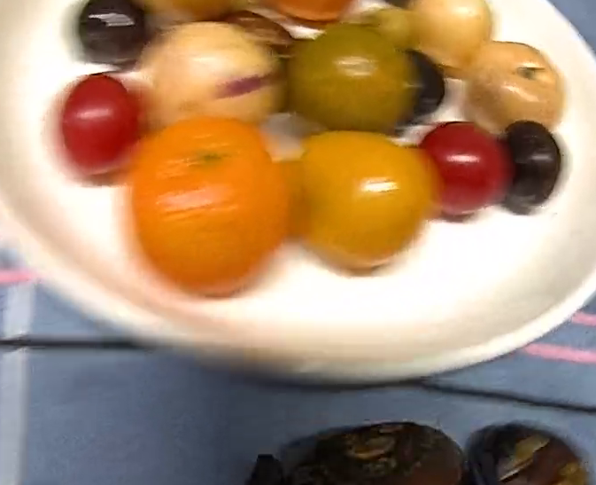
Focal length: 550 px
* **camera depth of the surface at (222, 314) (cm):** 14.1
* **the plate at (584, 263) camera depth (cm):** 15.4
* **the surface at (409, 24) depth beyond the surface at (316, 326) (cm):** 4.9
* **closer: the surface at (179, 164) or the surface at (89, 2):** surface at (179, 164)
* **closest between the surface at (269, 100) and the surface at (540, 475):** surface at (540, 475)
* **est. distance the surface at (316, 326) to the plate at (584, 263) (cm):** 8.7
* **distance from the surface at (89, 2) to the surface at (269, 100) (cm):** 8.7
